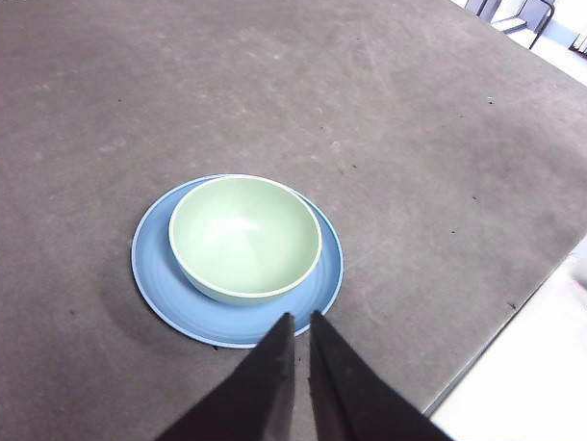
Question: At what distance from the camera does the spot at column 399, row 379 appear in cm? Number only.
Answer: 39

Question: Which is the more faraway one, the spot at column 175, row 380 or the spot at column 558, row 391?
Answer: spot at column 558, row 391

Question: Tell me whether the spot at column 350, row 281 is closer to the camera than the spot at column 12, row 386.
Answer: No.

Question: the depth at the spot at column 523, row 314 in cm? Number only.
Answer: 47

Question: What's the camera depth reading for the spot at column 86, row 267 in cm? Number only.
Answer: 41

